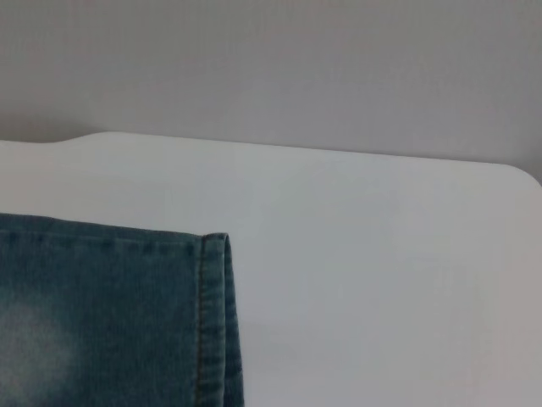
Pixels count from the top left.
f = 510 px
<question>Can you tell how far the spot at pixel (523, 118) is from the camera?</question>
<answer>I'd say 17.6 inches.</answer>
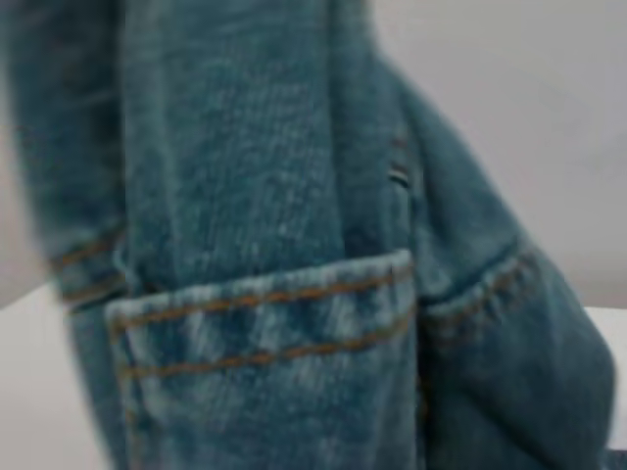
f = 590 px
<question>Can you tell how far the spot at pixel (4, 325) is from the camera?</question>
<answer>I'd say 22.6 inches.</answer>
